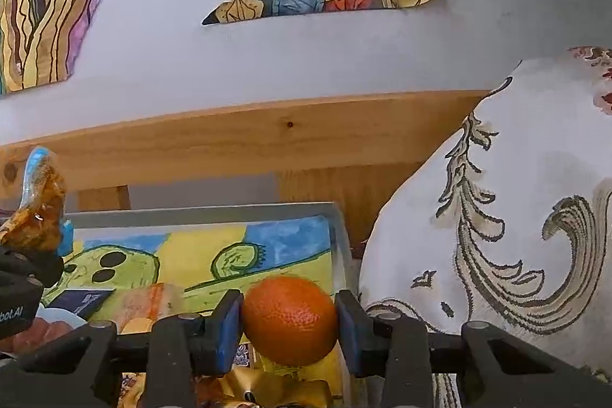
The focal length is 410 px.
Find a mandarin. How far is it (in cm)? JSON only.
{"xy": [289, 320], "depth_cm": 12.1}
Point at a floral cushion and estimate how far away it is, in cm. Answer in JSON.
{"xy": [555, 236], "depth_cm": 13.6}
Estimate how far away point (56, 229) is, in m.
0.183
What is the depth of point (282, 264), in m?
0.285
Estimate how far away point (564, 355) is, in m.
0.106
